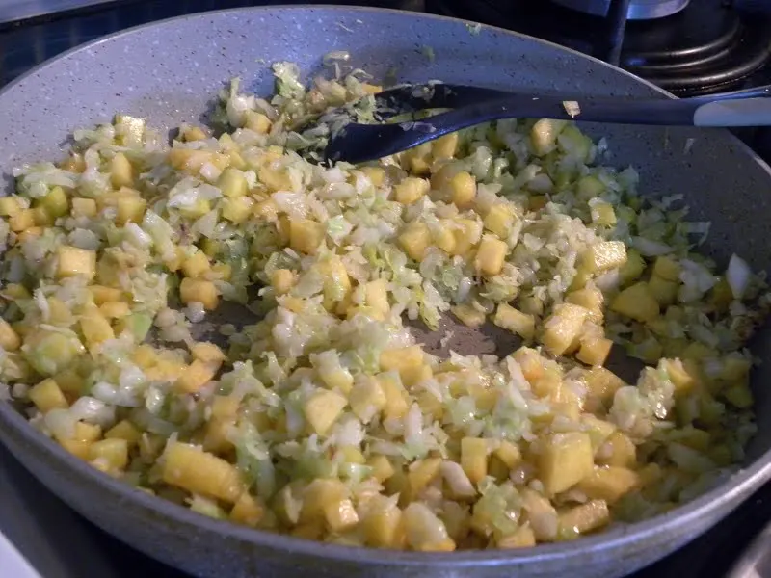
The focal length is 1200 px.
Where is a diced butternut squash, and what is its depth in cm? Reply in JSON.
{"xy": [200, 472], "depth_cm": 38.5}
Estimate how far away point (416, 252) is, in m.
0.50
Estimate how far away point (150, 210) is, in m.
0.49
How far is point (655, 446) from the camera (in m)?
0.43
